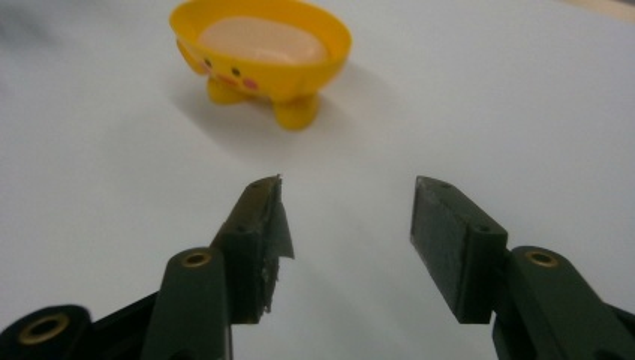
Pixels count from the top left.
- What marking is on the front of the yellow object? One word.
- Face
- Estimate the distance between the camera and the bowl at (262, 45). [centimeters]
- 23.3 centimeters
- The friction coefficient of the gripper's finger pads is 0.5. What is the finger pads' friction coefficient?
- The finger pads' friction coefficient is 0.5.
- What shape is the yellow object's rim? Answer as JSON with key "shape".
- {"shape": "oval"}
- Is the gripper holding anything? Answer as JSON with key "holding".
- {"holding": "no"}
